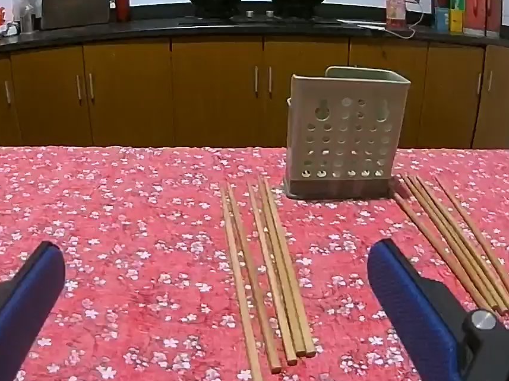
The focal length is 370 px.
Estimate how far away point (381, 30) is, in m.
1.435
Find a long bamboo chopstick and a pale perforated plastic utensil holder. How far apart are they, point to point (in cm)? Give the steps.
Long bamboo chopstick: pixel (227, 221), depth ≈ 37.4 cm
Pale perforated plastic utensil holder: pixel (346, 117), depth ≈ 38.2 cm
Offset across the image ≈ 17.1 cm
Depth offset = 38.2 - 37.4 = 0.8 cm
Total distance = √(offset across the image² + depth offset²) = √(17.1² + 0.8²) = 17.1 cm
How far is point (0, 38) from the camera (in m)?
1.748
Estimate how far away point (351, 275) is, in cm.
29.1
